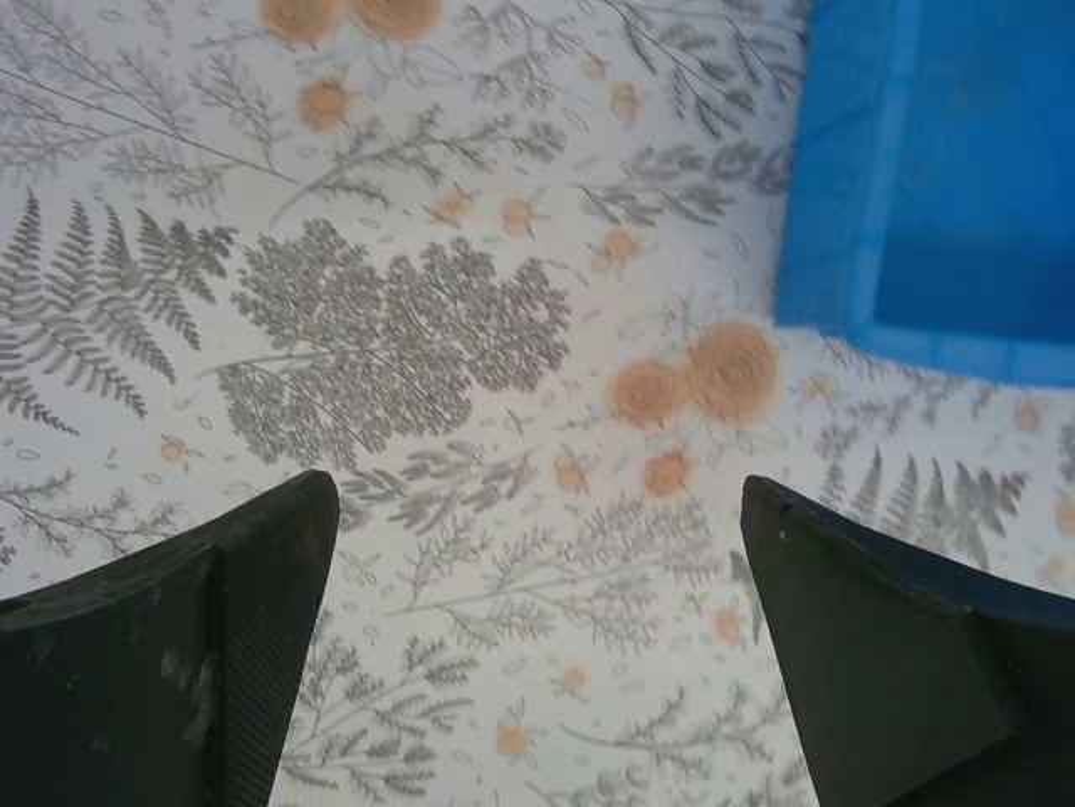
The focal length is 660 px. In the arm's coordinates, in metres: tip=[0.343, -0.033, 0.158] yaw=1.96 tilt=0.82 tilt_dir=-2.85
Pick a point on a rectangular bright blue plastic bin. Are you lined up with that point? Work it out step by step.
Rectangular bright blue plastic bin: at (928, 253)
Where the gripper would land if lowered straight down: (507, 429)
Offset right in the picture ≈ 0.196 m
Offset up in the picture ≈ 0.081 m
Picture right, in the arm's axes = (cos(yaw), sin(yaw)) = (cos(1.96), sin(1.96)) = (-0.379, 0.925)
Picture up, in the arm's axes = (-sin(yaw), cos(yaw)) = (-0.925, -0.379)
Move = offset right × picture right + offset up × picture up = 0.196 × (-0.379, 0.925) + 0.081 × (-0.925, -0.379) = (-0.149, 0.151) m
Goal = tip + move = (0.343, -0.033) + (-0.149, 0.151) = (0.194, 0.118) m
Length of the move = √((-0.149)² + 0.151²) = 0.212 m
Lined up (within 0.02 m)? 0.212 ≥ 0.02, so no
